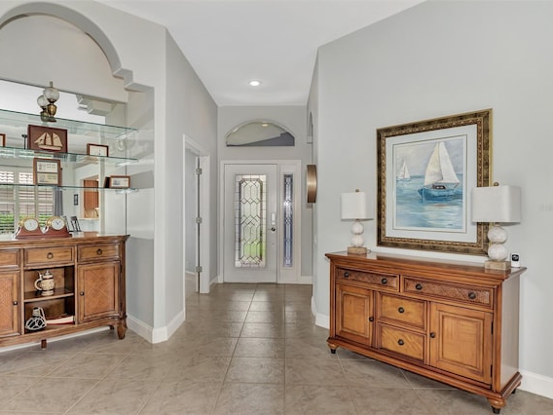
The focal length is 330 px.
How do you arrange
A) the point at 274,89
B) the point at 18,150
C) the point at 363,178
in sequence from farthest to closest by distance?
the point at 274,89, the point at 363,178, the point at 18,150

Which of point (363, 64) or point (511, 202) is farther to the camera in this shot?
point (363, 64)

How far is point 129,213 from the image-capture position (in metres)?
3.47

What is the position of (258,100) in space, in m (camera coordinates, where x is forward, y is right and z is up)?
(5.42, -0.30, 1.77)

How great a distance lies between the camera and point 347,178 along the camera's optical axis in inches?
135

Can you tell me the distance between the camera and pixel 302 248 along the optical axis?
18.5 ft

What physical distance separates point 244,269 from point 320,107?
10.3ft

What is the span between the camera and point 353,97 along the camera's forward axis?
3.39 metres

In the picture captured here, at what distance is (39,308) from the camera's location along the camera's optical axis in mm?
2825

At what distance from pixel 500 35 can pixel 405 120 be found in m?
0.86

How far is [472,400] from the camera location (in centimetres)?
225

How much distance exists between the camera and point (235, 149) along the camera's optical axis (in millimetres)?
5634

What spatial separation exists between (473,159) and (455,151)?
15cm

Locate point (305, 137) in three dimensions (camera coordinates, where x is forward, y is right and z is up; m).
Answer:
(5.63, 0.48, 1.19)

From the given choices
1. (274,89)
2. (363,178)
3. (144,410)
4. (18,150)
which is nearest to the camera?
(144,410)

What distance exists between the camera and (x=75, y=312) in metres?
2.87

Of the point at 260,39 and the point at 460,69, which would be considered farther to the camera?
the point at 260,39

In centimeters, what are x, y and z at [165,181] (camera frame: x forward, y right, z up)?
(320, -110, 26)

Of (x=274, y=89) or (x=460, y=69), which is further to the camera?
(x=274, y=89)

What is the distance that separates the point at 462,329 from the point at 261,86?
3924mm

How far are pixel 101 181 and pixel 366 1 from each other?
9.98 ft

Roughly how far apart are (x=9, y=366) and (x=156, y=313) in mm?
1180

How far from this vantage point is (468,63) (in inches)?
104
